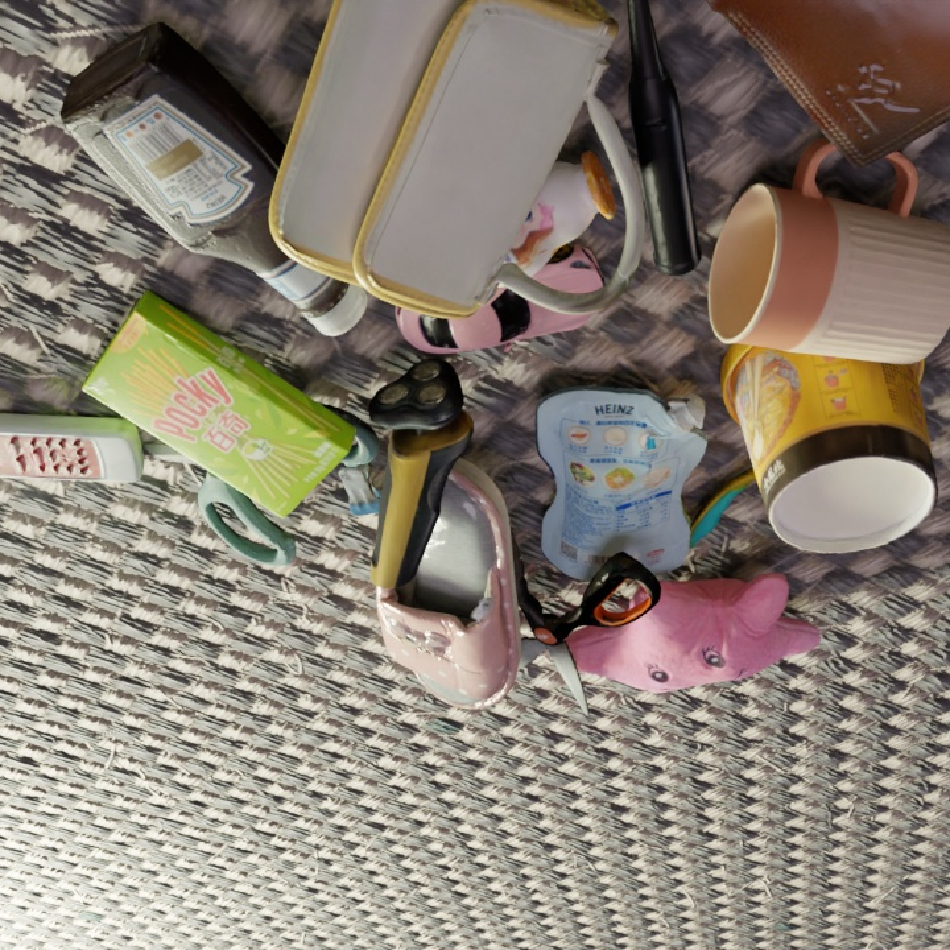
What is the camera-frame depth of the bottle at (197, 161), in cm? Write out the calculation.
Opposite edges: (98, 57), (361, 319)
Actual size across the view ≈ 19.7 cm
Size in pixels = √((361 − 98)² + (319 − 57)²) = 371 px
Focal length ≈ 1210 px
Depth = focal length × actual size ÷ size in pixels = 1210 × 19.7 ÷ 371 = 64.3 cm
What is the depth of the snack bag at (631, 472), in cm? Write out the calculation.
Opposite edges: (586, 388), (586, 580)
Actual size across the view ≈ 13.1 cm
Size in pixels = 580 − 388 = 192 px
Depth = focal length × actual size ÷ size in pixels = 1210 × 13.1 ÷ 192 = 82.6 cm
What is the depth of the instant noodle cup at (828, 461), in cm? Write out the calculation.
Opposite edges: (725, 408), (924, 408)
Actual size across the view ≈ 11.8 cm
Size in pixels = 924 − 725 = 199 px
Depth = focal length × actual size ÷ size in pixels = 1210 × 11.8 ÷ 199 = 71.7 cm
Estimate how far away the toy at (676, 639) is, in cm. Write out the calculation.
Opposite edges: (576, 666), (815, 627)
Actual size across the view ≈ 18.7 cm
Size in pixels = √((815 − 576)² + (666 − 627)²) = 242 px
Depth = focal length × actual size ÷ size in pixels = 1210 × 18.7 ÷ 242 = 93.5 cm
